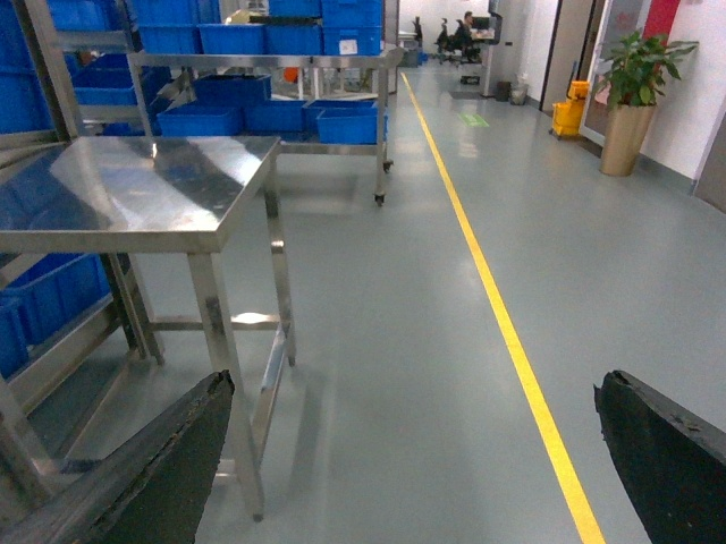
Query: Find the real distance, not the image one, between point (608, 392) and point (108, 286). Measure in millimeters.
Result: The distance is about 1758 millimeters.
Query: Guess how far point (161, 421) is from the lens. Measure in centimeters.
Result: Maybe 8 centimeters.
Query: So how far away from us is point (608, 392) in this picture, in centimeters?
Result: 10 centimeters, roughly.
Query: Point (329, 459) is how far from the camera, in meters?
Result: Maybe 1.26 meters.
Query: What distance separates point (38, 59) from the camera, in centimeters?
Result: Approximately 110 centimeters.
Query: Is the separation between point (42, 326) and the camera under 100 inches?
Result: yes
